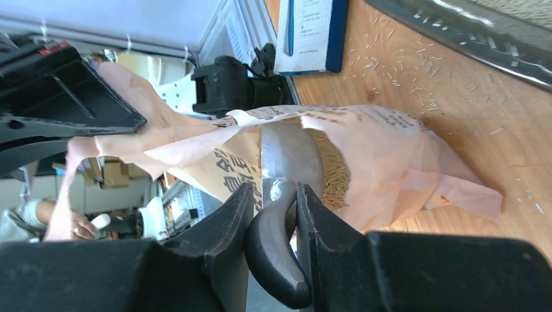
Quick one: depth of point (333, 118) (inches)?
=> 7.7in.
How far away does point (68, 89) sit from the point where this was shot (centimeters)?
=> 20.6cm.
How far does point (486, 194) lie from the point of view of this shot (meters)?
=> 0.253m.
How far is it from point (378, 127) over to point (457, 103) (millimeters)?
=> 130mm.
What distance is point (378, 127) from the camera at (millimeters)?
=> 211mm.
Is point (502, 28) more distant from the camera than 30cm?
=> No.
